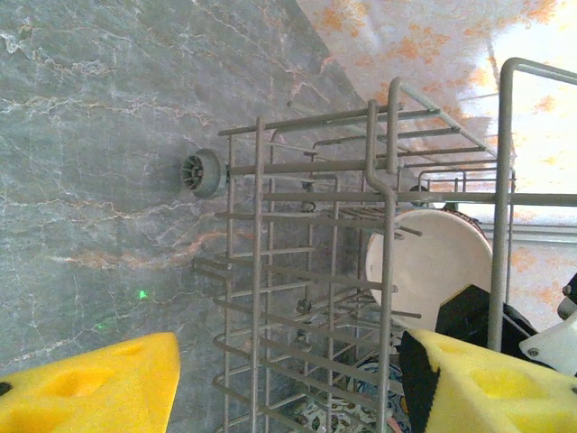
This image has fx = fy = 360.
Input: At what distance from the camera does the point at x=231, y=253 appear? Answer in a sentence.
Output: From where the picture was taken, the point at x=231, y=253 is about 28.8 cm away.
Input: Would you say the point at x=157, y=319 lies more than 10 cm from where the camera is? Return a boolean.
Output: True
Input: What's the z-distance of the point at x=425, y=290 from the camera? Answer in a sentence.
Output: The point at x=425, y=290 sits 41.2 cm from the camera.
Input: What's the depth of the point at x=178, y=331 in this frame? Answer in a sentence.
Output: The point at x=178, y=331 lies at roughly 26.7 cm from the camera.
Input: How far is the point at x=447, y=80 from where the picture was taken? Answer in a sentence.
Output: The depth of the point at x=447, y=80 is 43.0 cm.
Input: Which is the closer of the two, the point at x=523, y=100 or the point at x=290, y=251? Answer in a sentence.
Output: Checking the point at x=523, y=100 against the point at x=290, y=251, the one with less depth is the point at x=290, y=251.
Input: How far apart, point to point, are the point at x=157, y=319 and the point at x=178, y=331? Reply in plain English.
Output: Straight-line distance, the point at x=157, y=319 to the point at x=178, y=331: 2.2 cm.
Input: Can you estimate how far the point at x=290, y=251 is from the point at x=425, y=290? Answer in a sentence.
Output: A string stretched from the point at x=425, y=290 to the point at x=290, y=251 would measure 17.7 cm.
